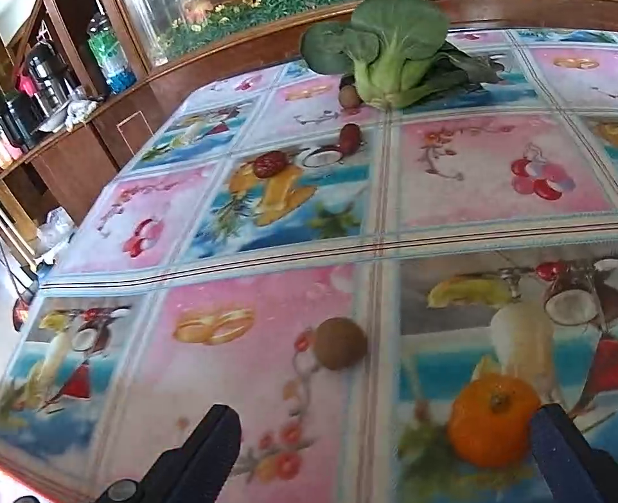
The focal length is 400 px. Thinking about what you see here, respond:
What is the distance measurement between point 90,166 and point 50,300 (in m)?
1.231

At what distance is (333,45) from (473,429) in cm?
30.5

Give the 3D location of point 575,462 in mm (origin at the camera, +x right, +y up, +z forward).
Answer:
(58, -46, 64)

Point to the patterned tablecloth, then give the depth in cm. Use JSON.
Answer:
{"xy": [451, 201], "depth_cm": 21.5}

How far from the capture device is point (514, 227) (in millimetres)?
186

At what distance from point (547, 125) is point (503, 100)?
57mm

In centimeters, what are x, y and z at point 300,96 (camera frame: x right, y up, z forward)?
(-1.5, 16.8, 40.9)

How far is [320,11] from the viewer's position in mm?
1007

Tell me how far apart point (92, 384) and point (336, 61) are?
30.6 cm

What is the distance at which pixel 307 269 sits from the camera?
212mm

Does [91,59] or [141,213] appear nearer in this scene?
[141,213]

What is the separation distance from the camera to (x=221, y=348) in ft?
0.636

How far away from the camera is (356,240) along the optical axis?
216 mm

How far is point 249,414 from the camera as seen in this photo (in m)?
0.162

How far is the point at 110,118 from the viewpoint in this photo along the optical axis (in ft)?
3.990

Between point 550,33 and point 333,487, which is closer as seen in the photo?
point 333,487

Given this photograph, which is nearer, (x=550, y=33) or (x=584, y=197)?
(x=584, y=197)

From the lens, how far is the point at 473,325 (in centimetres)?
15.5
